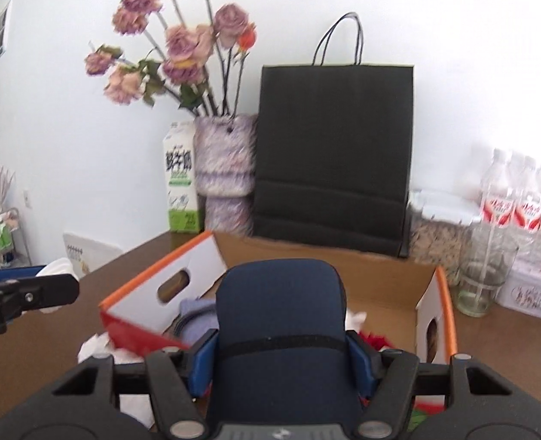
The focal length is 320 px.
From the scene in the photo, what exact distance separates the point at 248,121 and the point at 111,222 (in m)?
0.657

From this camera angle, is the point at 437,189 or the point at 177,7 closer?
the point at 437,189

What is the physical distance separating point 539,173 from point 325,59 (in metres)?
0.436

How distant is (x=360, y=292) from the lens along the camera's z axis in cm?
41.8

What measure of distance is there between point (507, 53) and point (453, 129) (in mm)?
192

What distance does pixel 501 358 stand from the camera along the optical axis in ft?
0.934

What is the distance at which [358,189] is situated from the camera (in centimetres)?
47.8

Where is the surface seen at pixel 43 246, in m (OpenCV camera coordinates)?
(-1.137, 0.093, 1.303)

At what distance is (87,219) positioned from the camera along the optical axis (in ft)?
3.406

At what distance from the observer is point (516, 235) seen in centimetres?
42.3

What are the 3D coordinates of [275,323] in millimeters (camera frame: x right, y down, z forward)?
(2, 41, 121)

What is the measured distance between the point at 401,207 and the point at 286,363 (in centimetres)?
39.4

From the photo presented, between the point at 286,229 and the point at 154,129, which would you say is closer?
the point at 286,229

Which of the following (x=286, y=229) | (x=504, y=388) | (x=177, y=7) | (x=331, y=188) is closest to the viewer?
(x=504, y=388)

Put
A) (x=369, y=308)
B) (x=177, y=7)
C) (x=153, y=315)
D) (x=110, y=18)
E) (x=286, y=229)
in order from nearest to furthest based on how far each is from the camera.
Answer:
(x=153, y=315) < (x=369, y=308) < (x=286, y=229) < (x=177, y=7) < (x=110, y=18)

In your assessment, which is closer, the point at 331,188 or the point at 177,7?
the point at 331,188

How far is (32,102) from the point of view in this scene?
1042mm

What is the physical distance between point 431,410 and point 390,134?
36.6cm

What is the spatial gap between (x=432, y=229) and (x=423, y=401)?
32.0 centimetres

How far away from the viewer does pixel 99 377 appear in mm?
68

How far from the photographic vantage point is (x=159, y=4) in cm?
40.6

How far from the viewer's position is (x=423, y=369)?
82 millimetres

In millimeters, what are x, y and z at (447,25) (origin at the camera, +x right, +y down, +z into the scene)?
(303, -359, 426)
